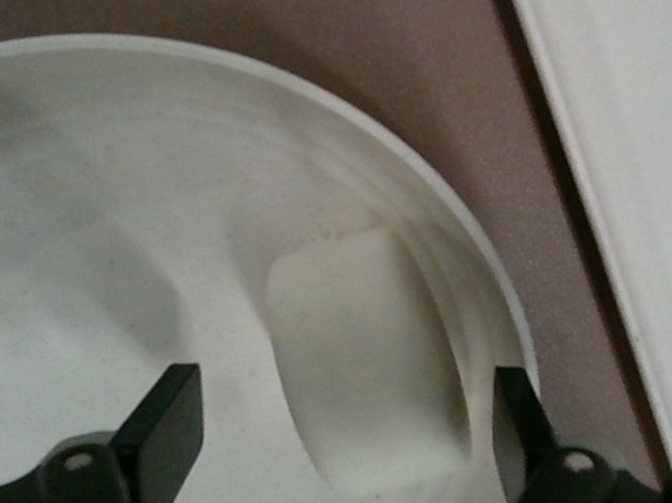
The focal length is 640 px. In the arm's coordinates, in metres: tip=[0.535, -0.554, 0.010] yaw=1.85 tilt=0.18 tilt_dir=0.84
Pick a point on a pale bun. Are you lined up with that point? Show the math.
Pale bun: at (365, 373)
Spot straight below the gripper: (346, 415)
Error right in the image: about 0.004 m
Error up in the image: about 0.021 m
Image right, in the arm's axes = (cos(yaw), sin(yaw)) = (cos(1.85), sin(1.85)) = (-0.276, 0.961)
Image up, in the arm's axes = (-sin(yaw), cos(yaw)) = (-0.961, -0.276)
Move = error right * image right + error up * image up = 0.004 * (-0.276, 0.961) + 0.021 * (-0.961, -0.276) = (-0.021, -0.002) m
New position = tip + move = (0.535, -0.554) + (-0.021, -0.002) = (0.514, -0.556) m
Distance to move = sqrt((-0.021)^2 + (-0.002)^2) = 0.021 m
Lined up (within 0.02 m)? 0.021 >= 0.02, so no
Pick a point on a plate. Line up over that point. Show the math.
Plate: at (53, 201)
Spot straight below the gripper: (346, 415)
Error right in the image: about -0.069 m
Error up in the image: about 0.058 m
Image right, in the arm's axes = (cos(yaw), sin(yaw)) = (cos(1.85), sin(1.85)) = (-0.276, 0.961)
Image up, in the arm's axes = (-sin(yaw), cos(yaw)) = (-0.961, -0.276)
Move = error right * image right + error up * image up = -0.069 * (-0.276, 0.961) + 0.058 * (-0.961, -0.276) = (-0.037, -0.082) m
New position = tip + move = (0.535, -0.554) + (-0.037, -0.082) = (0.498, -0.636) m
Distance to move = sqrt((-0.037)^2 + (-0.082)^2) = 0.090 m
Lined up to begin with (within 0.02 m)? 0.090 >= 0.02, so no
